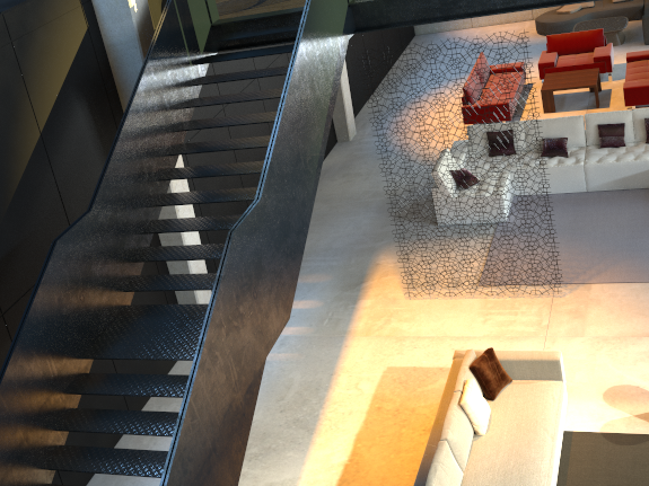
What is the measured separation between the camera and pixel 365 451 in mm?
10138

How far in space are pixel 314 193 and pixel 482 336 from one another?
10.0 feet

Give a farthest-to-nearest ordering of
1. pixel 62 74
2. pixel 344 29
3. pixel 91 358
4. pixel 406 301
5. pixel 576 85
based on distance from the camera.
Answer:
1. pixel 576 85
2. pixel 406 301
3. pixel 344 29
4. pixel 62 74
5. pixel 91 358

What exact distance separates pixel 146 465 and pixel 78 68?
457 cm

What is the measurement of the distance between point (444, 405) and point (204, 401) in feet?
9.64

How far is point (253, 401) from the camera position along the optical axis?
822 cm

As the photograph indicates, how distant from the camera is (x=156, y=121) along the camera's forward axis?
10.3m

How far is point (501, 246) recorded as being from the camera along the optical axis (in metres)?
12.2

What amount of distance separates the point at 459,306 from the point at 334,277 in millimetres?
1990

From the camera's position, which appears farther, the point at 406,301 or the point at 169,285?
the point at 406,301

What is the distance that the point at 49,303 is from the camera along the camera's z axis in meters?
8.46

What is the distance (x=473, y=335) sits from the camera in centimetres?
1167

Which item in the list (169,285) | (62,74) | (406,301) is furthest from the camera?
(406,301)

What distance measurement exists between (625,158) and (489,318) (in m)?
3.80

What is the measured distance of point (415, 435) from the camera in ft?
33.5

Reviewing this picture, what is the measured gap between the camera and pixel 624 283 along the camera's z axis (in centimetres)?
1207

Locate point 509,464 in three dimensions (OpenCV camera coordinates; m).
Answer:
(1.58, 1.90, 8.99)

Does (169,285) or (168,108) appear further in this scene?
(168,108)

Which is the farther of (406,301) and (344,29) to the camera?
(406,301)

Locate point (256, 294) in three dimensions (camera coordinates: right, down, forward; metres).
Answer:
(-0.57, 0.43, 8.37)

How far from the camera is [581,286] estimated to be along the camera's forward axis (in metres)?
12.2

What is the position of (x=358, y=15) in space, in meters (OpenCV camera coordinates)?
(0.39, -2.60, 11.19)

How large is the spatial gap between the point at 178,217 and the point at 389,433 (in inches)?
142
